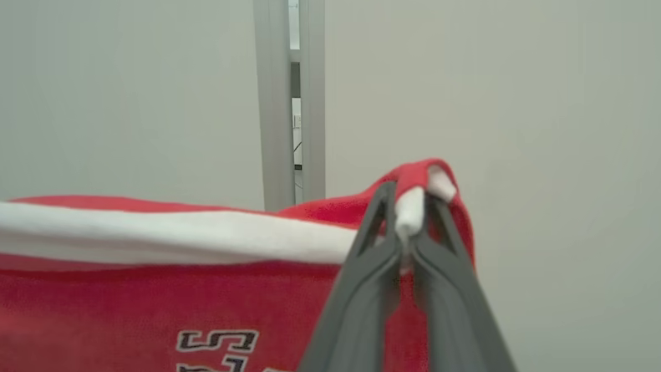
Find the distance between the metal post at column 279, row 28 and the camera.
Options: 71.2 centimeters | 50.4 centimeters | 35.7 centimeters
50.4 centimeters
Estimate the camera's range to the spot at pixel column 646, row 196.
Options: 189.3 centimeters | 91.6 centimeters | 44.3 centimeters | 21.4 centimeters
44.3 centimeters
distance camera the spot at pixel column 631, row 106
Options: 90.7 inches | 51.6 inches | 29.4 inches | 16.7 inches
16.7 inches
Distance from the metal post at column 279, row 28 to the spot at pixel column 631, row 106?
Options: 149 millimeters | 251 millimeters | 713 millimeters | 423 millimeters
423 millimeters
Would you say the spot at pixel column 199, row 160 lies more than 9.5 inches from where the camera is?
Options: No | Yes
Yes
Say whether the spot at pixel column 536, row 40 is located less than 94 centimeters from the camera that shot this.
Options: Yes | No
Yes
